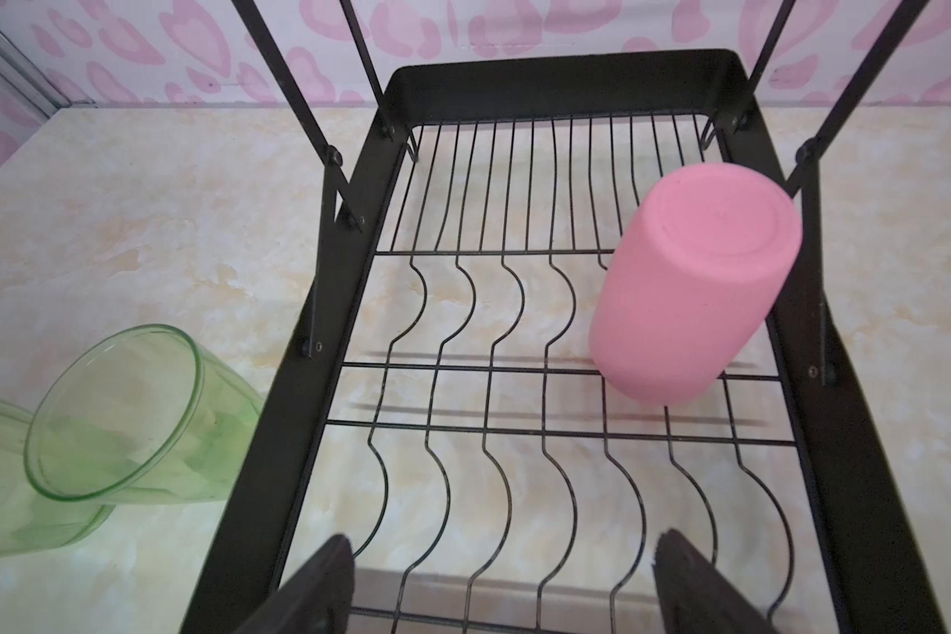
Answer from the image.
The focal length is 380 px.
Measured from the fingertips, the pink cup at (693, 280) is 0.114 m away.
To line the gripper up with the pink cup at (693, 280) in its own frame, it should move 0.075 m right and 0.042 m up.
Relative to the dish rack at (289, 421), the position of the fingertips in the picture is lower.
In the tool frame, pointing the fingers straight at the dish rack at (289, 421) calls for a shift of 0.115 m left and 0.045 m down.
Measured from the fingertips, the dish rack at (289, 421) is 0.163 m away.
